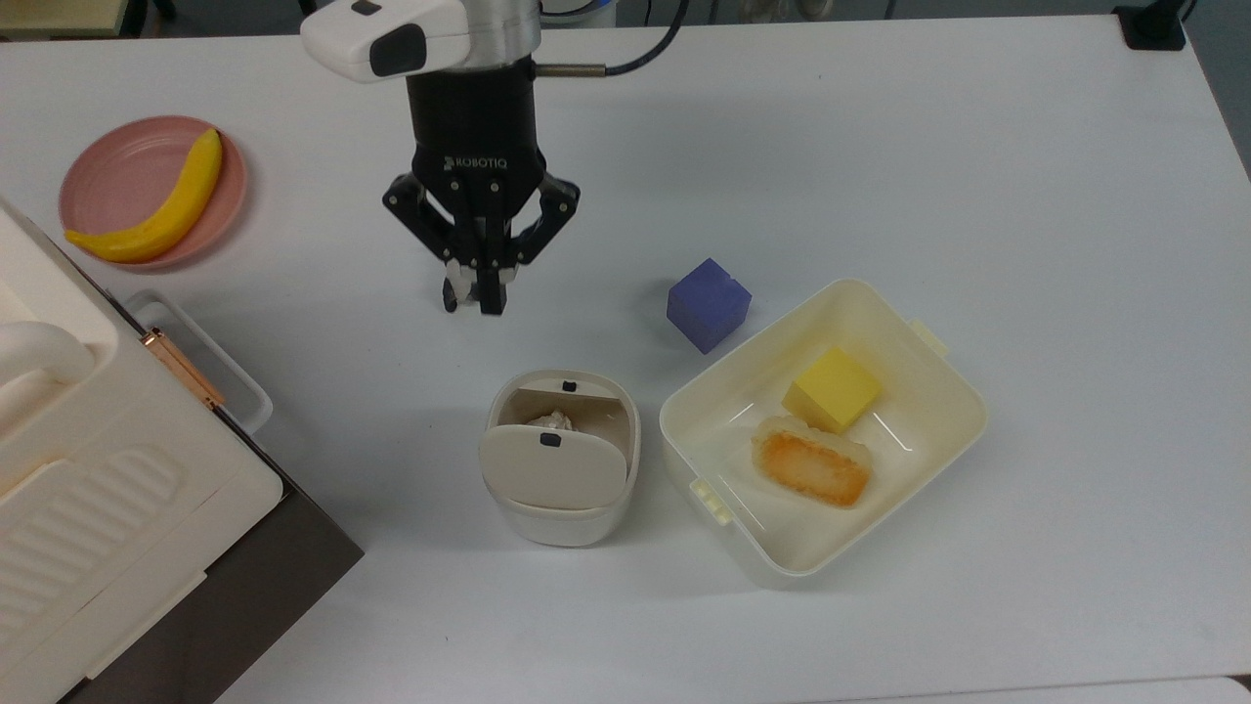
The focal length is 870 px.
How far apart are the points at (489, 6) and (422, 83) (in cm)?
6.2
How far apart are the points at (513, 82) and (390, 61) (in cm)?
7.6
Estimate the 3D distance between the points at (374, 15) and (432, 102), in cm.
5.9
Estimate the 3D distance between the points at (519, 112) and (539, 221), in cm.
7.6
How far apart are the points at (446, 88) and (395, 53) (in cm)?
4.3
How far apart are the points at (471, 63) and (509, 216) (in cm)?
11.3
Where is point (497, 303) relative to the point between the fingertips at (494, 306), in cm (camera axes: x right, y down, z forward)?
0.5, -0.1, -1.5
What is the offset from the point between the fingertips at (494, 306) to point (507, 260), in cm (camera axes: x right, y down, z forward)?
1.4, -2.9, -3.2
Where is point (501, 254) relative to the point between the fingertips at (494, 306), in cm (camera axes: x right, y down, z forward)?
1.1, -3.2, -4.0
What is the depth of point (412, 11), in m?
0.445
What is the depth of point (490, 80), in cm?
49.4
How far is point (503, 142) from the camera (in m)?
0.513
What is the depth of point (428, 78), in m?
0.498
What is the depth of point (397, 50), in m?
0.449
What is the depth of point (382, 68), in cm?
45.0
